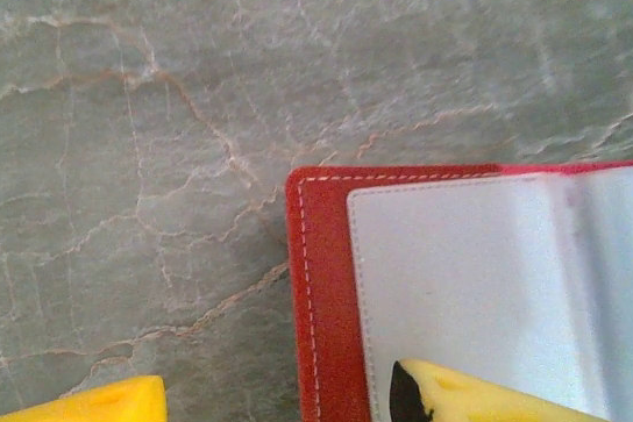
the red bi-fold card holder at x=461, y=267 up/down offset (gripper frame): up by 1.2 cm
the red bi-fold card holder at x=461, y=267 offset from gripper (L/R): right by 4.5 cm
TCP to the red bi-fold card holder at x=461, y=267 along tool axis: 2.7 cm
